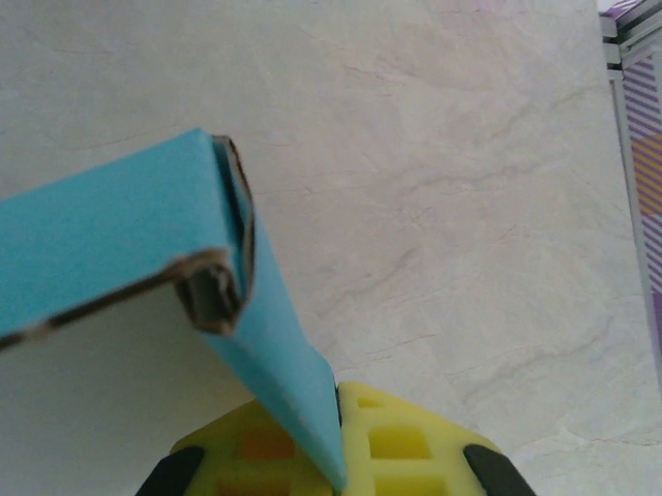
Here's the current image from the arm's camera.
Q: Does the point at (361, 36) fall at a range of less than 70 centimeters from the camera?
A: yes
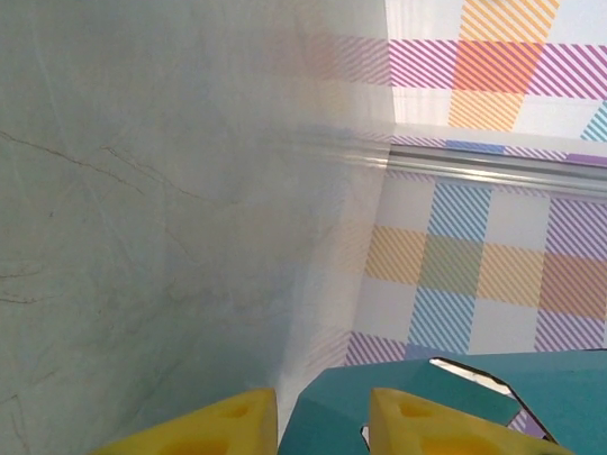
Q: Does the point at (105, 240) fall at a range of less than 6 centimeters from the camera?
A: no
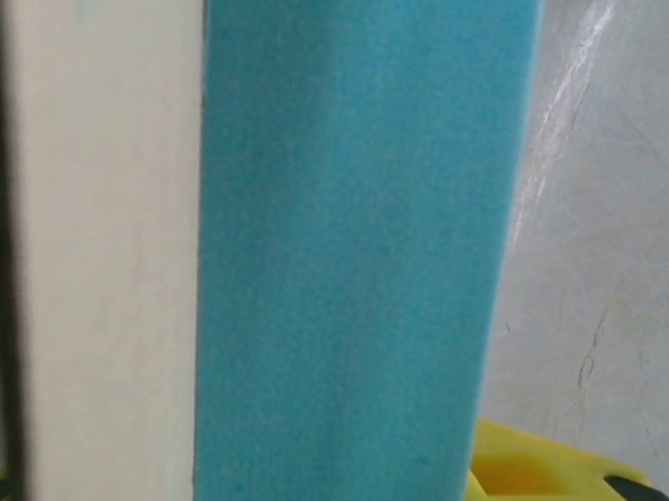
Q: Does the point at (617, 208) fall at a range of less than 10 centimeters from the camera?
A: no
